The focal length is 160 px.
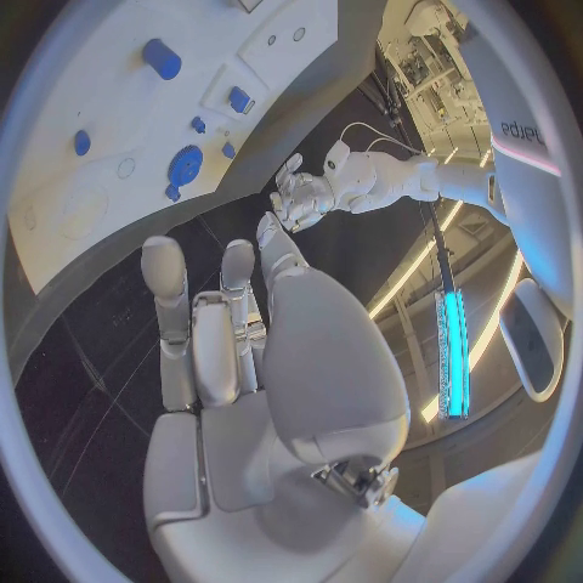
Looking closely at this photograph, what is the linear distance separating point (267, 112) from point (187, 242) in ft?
2.200

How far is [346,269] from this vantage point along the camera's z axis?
3.787 ft

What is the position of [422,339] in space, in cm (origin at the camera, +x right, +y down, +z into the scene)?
(220.5, 63.1, 206.6)

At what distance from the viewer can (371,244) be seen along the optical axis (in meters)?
1.101

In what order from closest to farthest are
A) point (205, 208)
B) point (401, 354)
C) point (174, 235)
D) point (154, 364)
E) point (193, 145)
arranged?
point (193, 145) < point (205, 208) < point (154, 364) < point (174, 235) < point (401, 354)

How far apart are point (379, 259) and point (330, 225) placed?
473mm

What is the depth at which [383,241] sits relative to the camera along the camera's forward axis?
1.096 metres

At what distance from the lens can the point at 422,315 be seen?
2.331m

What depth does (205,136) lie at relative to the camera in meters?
0.190

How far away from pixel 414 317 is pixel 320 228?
2621 mm

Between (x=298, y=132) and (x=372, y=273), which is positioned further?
(x=372, y=273)

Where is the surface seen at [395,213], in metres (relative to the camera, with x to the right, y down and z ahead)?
(0.819, -0.466, 1.012)

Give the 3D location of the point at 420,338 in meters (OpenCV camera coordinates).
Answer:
(2.197, 0.619, 2.090)

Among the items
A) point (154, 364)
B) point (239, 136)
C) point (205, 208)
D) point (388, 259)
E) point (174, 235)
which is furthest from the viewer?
point (388, 259)

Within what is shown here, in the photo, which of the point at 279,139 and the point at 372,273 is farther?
the point at 372,273

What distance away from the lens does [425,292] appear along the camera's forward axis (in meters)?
2.399

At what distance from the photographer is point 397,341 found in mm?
2398

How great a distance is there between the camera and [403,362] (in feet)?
7.297

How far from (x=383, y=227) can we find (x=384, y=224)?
0.024m

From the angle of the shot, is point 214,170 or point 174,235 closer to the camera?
point 214,170

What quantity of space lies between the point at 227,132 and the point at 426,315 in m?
3.350

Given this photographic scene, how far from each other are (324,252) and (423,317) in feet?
8.320

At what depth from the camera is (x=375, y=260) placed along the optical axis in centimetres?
115.0
